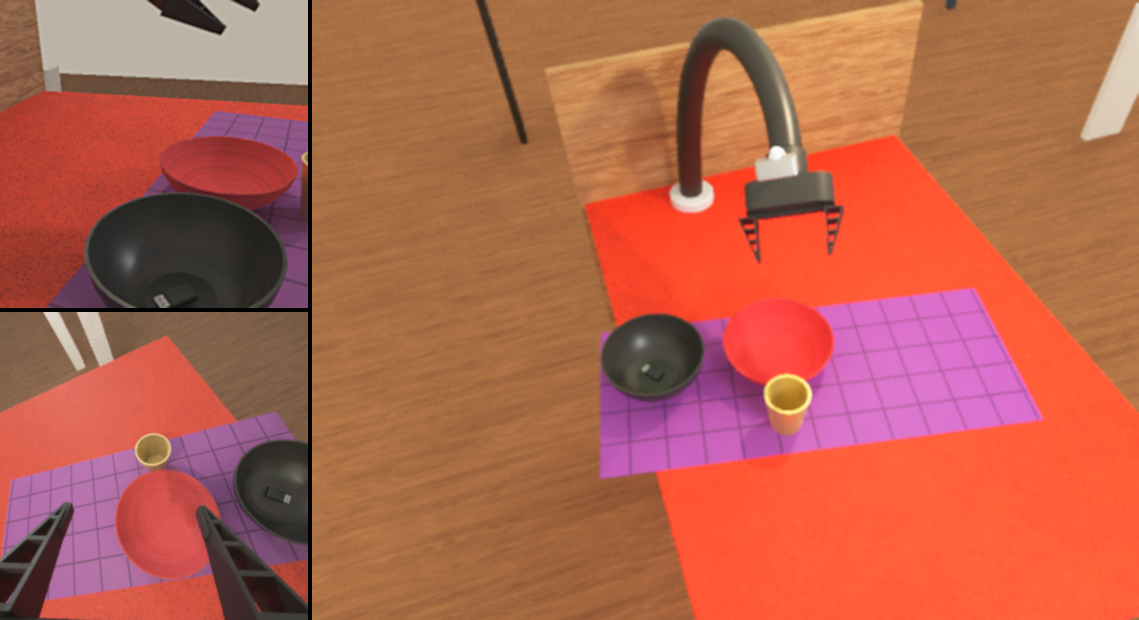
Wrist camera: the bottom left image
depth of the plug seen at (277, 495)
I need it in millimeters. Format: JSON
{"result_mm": 329}

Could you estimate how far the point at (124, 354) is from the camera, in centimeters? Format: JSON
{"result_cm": 177.4}

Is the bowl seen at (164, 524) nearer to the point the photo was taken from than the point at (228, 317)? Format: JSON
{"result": true}

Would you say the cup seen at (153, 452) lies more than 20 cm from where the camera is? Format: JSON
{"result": true}

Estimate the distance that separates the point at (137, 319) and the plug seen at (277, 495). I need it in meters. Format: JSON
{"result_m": 2.487}

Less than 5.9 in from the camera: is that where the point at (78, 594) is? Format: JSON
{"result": false}

